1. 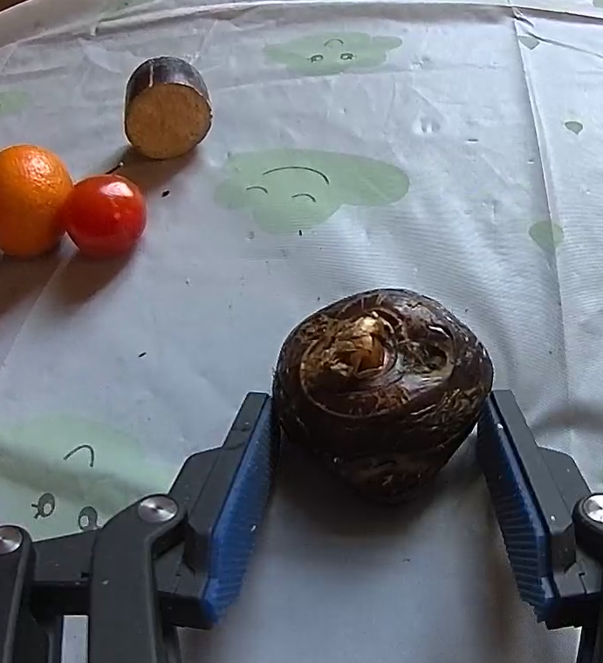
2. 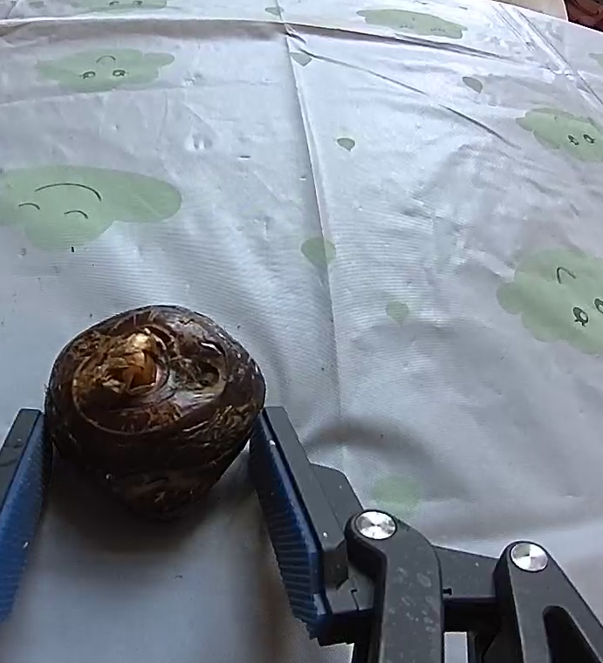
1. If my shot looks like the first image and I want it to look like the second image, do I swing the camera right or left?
Right
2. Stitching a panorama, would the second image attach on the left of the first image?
No
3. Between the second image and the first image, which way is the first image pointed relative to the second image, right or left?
Left
